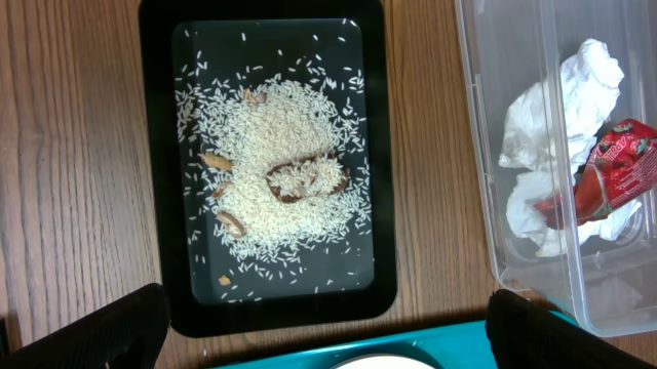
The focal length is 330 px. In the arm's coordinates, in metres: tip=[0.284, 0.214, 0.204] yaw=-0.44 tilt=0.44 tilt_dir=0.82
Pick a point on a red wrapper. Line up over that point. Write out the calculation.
Red wrapper: at (619, 177)
Where the gripper would land: (295, 214)
Error right in the picture ≈ 0.292 m
Error up in the picture ≈ 0.037 m
Picture right, in the arm's axes = (cos(yaw), sin(yaw)) = (cos(-0.44), sin(-0.44)) = (0.905, -0.426)
Picture up, in the arm's axes = (-sin(yaw), cos(yaw)) = (0.426, 0.905)
Move = error right · picture right + error up · picture up = 0.292 · (0.905, -0.426) + 0.037 · (0.426, 0.905) = (0.280, -0.091) m
New position = tip + move = (0.284, 0.214) + (0.280, -0.091) = (0.564, 0.123) m
Distance to move = √(0.280² + (-0.091)²) = 0.294 m
Already lined up (within 0.02 m)? 0.294 ≥ 0.02, so no
